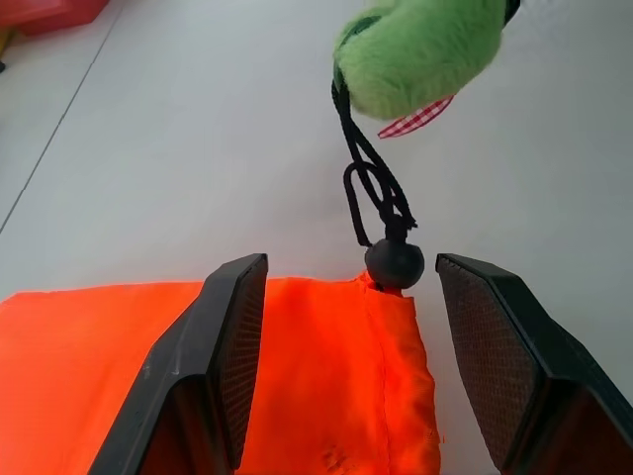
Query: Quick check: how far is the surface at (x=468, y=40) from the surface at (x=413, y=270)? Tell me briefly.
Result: ~58 mm
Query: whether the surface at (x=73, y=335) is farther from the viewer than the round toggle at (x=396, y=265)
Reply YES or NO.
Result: YES
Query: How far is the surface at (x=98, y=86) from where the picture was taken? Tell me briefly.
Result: Approximately 317 mm.
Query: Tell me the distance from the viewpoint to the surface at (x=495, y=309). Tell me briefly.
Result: The camera is 72 mm from the surface at (x=495, y=309).
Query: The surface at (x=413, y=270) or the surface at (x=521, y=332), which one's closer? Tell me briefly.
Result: The surface at (x=521, y=332).
